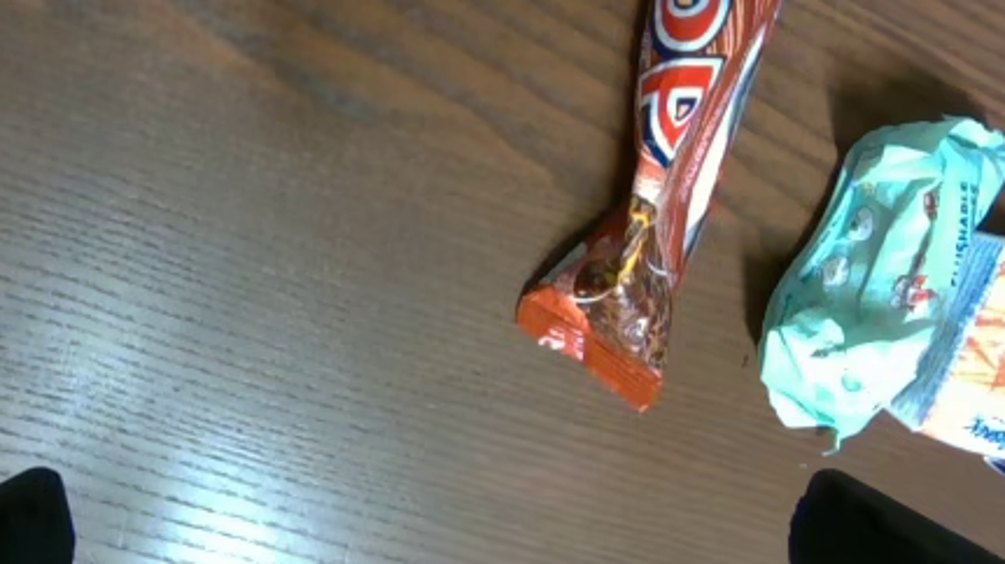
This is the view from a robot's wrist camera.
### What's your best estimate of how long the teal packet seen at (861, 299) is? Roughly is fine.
roughly 11cm

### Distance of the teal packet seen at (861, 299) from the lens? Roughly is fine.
roughly 24cm

